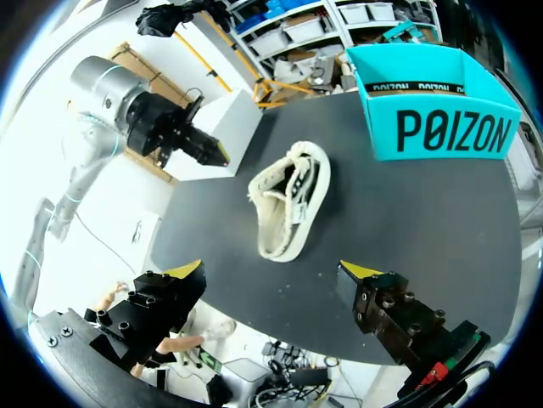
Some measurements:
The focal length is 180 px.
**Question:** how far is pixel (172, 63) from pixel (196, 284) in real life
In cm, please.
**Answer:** About 218.7 cm, straight-line.

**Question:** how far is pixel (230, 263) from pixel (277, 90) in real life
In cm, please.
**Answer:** About 244.6 cm, straight-line.

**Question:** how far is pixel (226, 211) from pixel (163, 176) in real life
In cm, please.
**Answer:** About 116.0 cm, straight-line.

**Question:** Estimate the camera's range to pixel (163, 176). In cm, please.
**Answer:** 130.5 cm, roughly.

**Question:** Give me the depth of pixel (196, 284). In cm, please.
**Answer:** Roughly 9.0 cm.

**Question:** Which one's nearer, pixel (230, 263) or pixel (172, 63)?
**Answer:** The closer one is pixel (230, 263).

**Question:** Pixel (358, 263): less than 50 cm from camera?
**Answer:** Yes.

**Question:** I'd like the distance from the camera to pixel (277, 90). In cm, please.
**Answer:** Maybe 215.9 cm.

